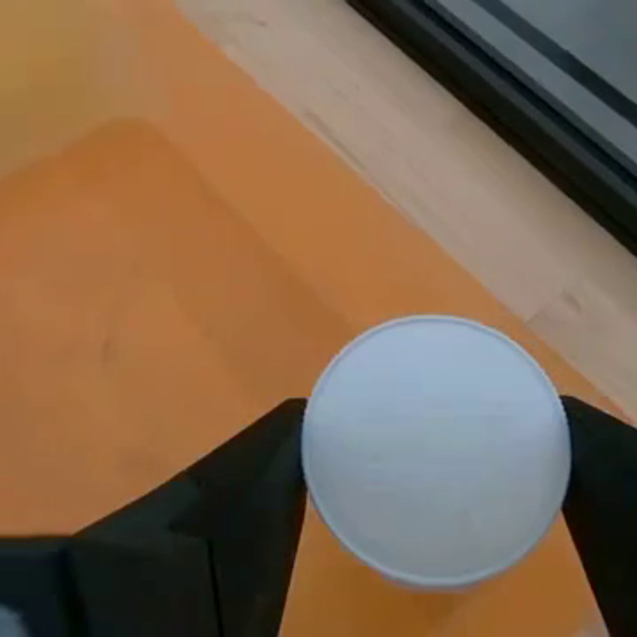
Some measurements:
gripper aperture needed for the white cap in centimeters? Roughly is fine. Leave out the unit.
4

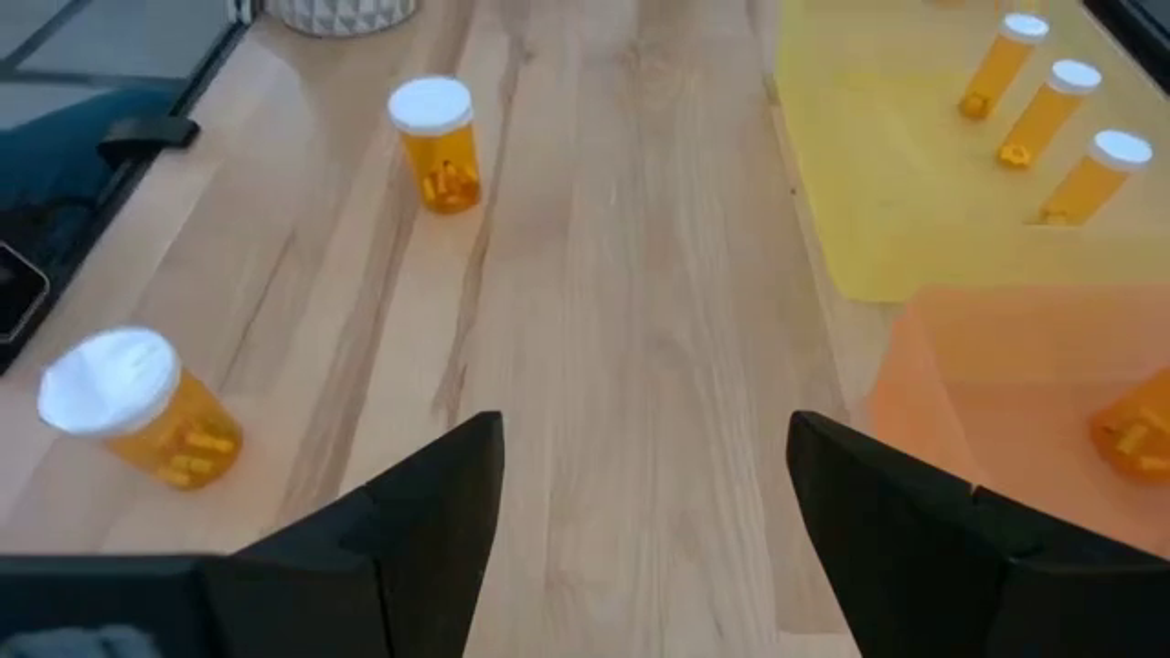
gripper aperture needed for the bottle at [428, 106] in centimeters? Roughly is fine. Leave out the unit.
4

